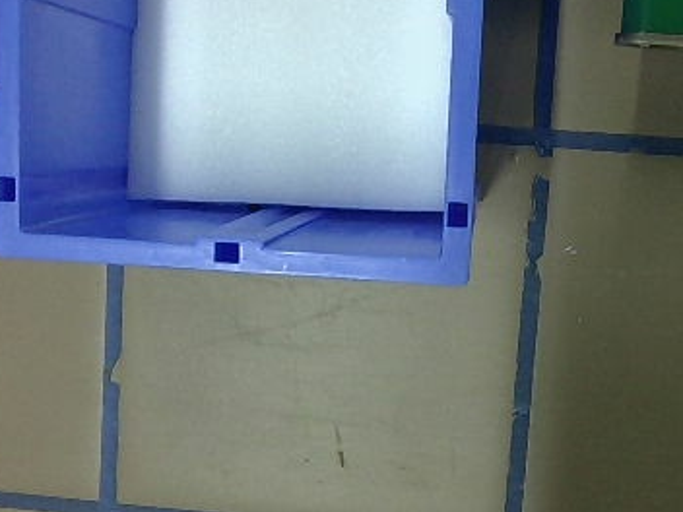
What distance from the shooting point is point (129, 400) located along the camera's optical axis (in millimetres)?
544

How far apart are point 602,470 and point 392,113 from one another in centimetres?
23.3

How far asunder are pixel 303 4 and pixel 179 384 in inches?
9.01

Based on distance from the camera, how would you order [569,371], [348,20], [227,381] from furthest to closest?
1. [227,381]
2. [569,371]
3. [348,20]

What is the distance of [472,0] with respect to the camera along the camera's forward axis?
1.133 feet

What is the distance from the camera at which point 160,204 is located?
486 mm

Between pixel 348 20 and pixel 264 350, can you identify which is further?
pixel 264 350

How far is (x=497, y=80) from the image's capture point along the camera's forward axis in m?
0.480

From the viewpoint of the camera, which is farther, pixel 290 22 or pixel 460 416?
pixel 460 416

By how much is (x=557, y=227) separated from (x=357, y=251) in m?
0.153

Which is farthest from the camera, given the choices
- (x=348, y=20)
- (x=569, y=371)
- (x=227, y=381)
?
(x=227, y=381)

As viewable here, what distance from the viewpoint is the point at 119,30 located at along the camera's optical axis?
1.518 ft

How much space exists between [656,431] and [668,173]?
14.5 cm

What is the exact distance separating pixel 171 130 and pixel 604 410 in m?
0.281

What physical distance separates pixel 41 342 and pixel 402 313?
0.213 metres

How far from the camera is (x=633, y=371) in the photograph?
488mm

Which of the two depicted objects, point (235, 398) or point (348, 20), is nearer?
point (348, 20)

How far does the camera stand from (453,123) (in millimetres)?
355

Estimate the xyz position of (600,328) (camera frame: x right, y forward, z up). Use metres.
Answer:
(0.144, 0.488, -0.041)

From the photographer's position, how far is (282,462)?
532 mm

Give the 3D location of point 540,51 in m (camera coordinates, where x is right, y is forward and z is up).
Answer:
(0.107, 0.474, 0.111)

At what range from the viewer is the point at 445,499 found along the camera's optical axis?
518mm

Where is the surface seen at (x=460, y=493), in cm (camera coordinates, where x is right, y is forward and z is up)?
(6.9, 51.6, -13.7)
